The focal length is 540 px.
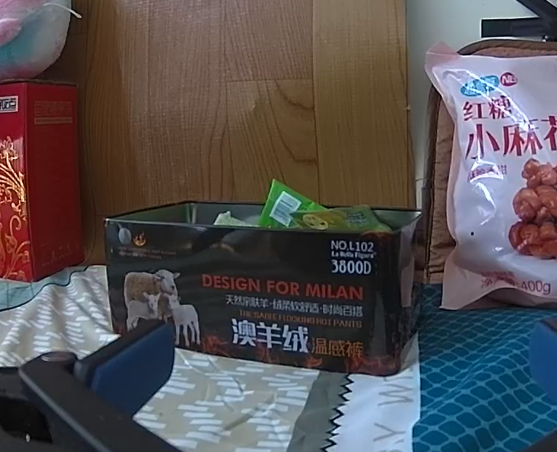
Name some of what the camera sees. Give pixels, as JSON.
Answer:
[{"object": "packets", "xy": [305, 213]}]

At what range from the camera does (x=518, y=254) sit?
366mm

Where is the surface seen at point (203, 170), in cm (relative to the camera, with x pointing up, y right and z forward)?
(5.5, -7.6, 54.5)

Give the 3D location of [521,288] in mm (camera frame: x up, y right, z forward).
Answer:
(-46, 171, 357)

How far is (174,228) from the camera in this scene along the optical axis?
1.068ft

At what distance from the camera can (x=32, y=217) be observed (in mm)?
488

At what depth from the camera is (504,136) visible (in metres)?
0.392

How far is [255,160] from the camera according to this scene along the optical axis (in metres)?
0.529

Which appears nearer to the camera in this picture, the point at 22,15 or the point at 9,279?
the point at 22,15

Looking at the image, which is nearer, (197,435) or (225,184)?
(197,435)

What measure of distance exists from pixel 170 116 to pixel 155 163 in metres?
0.052

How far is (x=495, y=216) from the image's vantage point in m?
0.379

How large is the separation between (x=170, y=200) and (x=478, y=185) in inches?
12.41

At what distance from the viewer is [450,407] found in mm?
226

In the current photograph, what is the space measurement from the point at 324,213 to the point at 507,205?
0.443 feet

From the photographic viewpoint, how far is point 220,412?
0.256 metres

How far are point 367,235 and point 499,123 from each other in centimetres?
19.0

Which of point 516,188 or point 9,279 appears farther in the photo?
point 9,279
